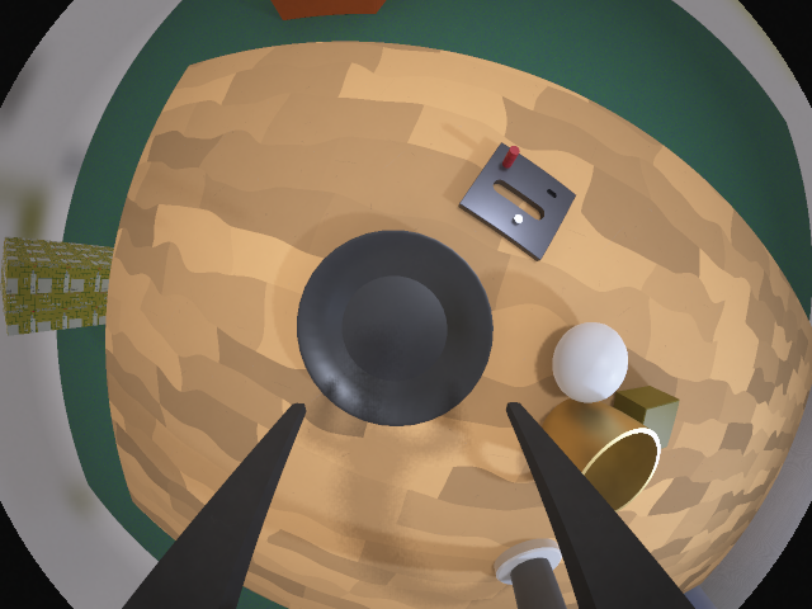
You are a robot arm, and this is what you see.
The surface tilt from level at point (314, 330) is 31°.
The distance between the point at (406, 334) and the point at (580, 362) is 141 mm.
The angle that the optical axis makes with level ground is 84°.
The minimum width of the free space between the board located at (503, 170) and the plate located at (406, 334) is 40 mm.
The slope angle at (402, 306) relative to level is 0°.
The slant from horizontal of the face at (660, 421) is 0°.
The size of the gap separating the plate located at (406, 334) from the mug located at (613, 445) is 85 mm.
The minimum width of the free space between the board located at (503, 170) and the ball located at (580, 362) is 63 mm.
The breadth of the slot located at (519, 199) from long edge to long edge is 13 mm.
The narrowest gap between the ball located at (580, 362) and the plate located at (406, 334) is 54 mm.
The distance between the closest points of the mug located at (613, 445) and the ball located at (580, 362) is 6 mm.
